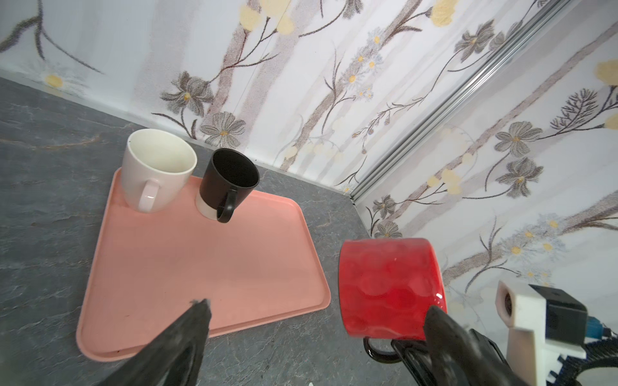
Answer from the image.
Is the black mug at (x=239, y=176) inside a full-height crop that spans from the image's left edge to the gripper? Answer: yes
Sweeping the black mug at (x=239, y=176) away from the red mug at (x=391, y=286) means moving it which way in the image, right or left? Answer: left
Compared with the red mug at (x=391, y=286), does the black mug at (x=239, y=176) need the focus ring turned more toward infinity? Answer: yes
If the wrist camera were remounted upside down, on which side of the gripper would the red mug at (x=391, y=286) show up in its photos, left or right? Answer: left
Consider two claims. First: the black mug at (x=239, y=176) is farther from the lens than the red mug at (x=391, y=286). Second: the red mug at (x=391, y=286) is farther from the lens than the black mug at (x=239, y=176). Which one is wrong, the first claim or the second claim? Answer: the second claim
